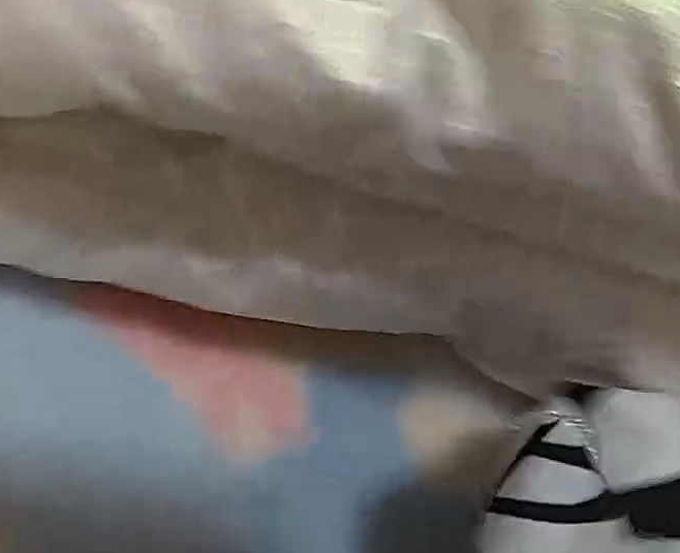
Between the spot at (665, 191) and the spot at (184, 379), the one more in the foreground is the spot at (665, 191).
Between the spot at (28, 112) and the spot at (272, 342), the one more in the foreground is the spot at (28, 112).
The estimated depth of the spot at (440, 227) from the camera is 0.108 m.
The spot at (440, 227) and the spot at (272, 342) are 0.040 m apart.
